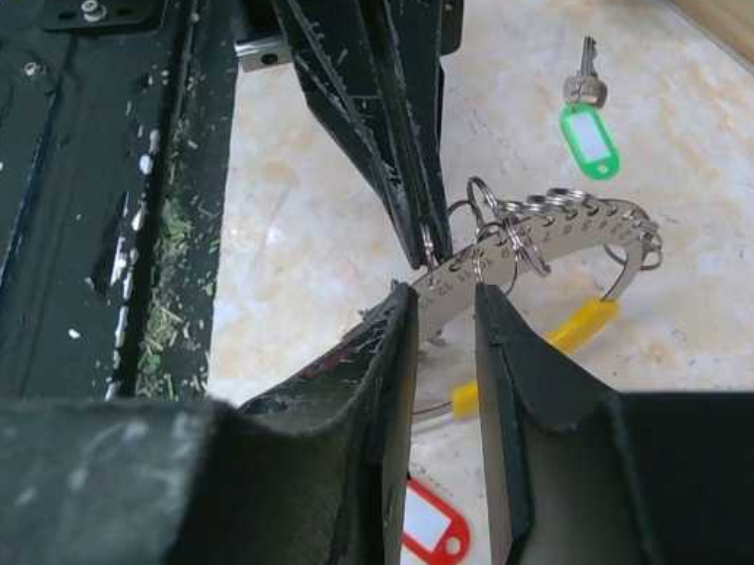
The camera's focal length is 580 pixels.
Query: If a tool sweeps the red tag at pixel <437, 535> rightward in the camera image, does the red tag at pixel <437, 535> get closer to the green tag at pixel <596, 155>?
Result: yes
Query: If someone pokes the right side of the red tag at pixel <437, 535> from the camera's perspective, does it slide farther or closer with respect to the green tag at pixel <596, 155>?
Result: farther
